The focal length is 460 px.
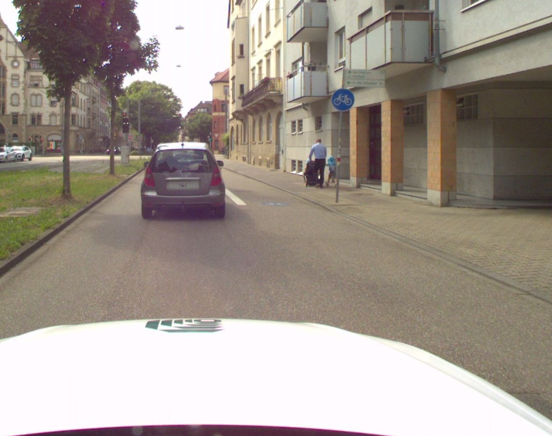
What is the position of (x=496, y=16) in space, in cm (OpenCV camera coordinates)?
(426, -399, 985)

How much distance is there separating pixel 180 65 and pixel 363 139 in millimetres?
30036

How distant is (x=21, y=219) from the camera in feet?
27.3

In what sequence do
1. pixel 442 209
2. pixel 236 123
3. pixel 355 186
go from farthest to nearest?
1. pixel 236 123
2. pixel 355 186
3. pixel 442 209

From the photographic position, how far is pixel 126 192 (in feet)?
48.5

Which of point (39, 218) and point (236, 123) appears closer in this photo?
point (39, 218)

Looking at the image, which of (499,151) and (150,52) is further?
(150,52)

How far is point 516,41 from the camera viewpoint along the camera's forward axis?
31.0ft

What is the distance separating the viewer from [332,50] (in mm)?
18866

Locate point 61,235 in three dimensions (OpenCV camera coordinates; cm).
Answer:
(-367, 34, 751)

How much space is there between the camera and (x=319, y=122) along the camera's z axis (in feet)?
70.6

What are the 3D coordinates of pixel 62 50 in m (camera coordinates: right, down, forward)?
(-5.97, -4.59, 11.67)

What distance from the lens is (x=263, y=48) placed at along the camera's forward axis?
3270 cm

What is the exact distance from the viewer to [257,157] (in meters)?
35.9

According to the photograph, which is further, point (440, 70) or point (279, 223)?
point (440, 70)

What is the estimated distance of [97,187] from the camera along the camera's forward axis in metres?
14.6

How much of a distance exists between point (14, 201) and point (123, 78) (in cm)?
1170

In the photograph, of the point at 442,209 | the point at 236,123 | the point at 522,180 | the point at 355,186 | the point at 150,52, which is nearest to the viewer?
the point at 442,209

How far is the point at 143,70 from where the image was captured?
19460mm

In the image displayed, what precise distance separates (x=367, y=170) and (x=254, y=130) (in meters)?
19.5

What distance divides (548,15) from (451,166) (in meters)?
4.17

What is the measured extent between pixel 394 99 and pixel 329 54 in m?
5.96

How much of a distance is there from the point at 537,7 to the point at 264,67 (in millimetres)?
24838
